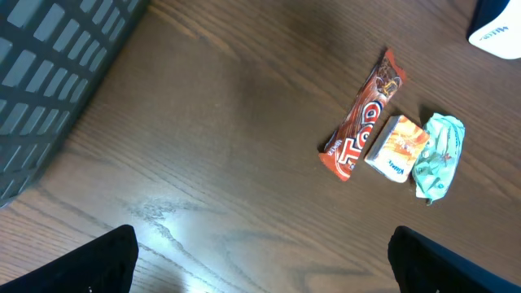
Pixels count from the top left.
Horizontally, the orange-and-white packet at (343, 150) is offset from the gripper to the right.
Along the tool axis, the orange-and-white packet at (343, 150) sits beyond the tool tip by 0.224m.
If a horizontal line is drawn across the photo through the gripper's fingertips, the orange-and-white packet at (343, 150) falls above it.
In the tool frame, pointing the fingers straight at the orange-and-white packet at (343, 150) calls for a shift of 0.101m right and 0.077m down.
